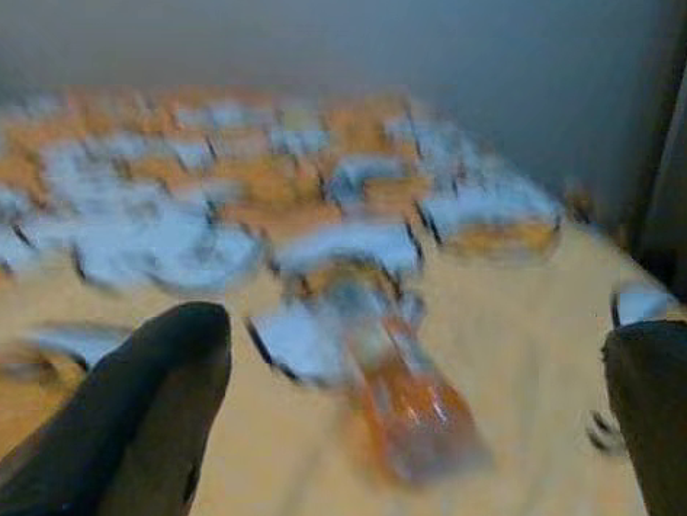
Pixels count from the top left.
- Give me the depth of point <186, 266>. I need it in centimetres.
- 53.1 cm.
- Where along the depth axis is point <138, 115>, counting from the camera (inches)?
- 45.9 in.
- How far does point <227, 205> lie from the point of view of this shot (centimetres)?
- 68.4 cm.
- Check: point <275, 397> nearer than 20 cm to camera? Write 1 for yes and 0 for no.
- 0
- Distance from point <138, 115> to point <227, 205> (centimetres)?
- 58.4 cm.
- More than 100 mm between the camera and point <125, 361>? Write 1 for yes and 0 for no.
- 0
